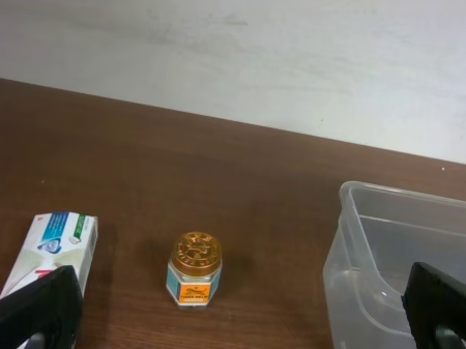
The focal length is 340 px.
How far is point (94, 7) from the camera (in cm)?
54.0
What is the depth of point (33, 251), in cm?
25.9
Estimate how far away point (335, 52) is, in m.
0.560
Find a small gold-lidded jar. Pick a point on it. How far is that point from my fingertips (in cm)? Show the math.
Where the fingertips would meet: pixel (243, 282), depth ≈ 9.5 cm
Small gold-lidded jar: pixel (196, 260), depth ≈ 25.5 cm
Ahead = object depth - fingertip depth = 25.5 - 9.5 = 16.0 cm
Right of the fingertips ≈ -3.8 cm
Down from the fingertips ≈ 4.0 cm
Total distance = √(ahead² + right² + down²) = √(16.0² + (-3.8)² + 4.0²) = 16.9 cm
